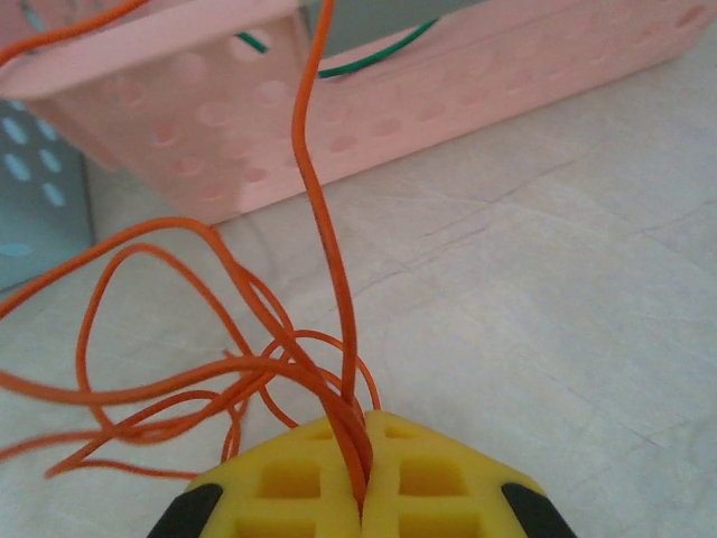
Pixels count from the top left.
Q: In this picture, how far from the camera is the pink basket at [168, 123]?
A: About 10.4 centimetres.
Q: Is the distance from the camera to the spot at pixel [428, 414] greater than the distance to the spot at pixel [117, 201]?
A: No.
Q: Which one is less deep in the scene, the spot at pixel [576, 471] or the spot at pixel [662, 94]?
A: The spot at pixel [576, 471].
Q: What is the depth value of the spot at pixel [294, 249]?
A: About 15.4 centimetres.
Q: What depth would a depth sensor at the camera report for the spot at pixel [85, 120]?
A: About 9.4 centimetres.
Q: what depth is the spot at pixel [126, 315] at
A: About 15.3 centimetres.
